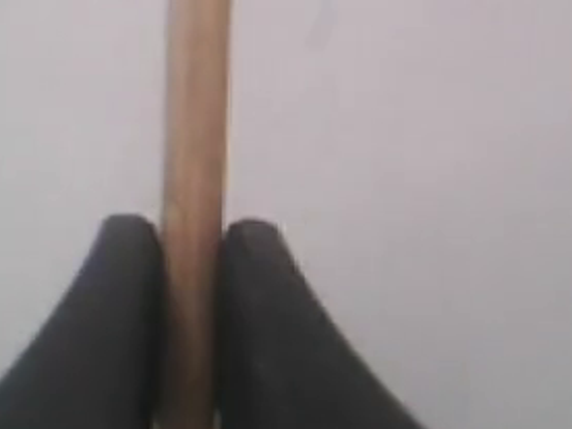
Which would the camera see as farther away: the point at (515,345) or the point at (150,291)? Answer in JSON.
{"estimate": "point at (515,345)"}

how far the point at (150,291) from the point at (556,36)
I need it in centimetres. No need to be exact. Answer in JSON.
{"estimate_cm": 12}

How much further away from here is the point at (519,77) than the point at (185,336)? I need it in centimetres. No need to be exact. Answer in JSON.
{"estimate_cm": 9}

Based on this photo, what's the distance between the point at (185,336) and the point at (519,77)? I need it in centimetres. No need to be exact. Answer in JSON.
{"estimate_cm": 11}

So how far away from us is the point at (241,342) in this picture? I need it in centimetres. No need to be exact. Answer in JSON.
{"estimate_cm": 10}

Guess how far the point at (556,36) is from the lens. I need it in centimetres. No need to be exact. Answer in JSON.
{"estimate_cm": 20}

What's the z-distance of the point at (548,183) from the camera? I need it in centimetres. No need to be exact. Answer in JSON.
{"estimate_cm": 21}

